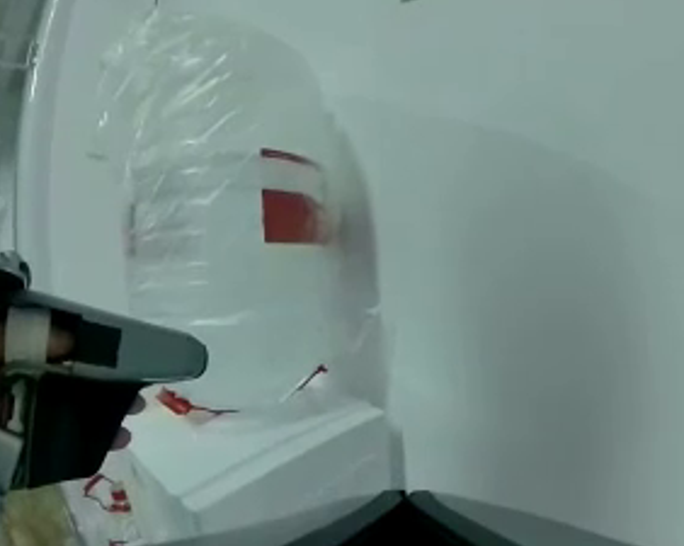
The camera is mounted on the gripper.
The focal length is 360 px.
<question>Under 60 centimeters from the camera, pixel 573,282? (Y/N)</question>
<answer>Y</answer>
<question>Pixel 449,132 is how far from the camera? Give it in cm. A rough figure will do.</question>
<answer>Pixel 449,132 sits about 43 centimeters away.</answer>
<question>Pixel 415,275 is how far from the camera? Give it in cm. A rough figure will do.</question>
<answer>Maybe 46 centimeters.</answer>
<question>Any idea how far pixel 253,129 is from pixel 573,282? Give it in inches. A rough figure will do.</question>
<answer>That's roughly 14 inches.</answer>
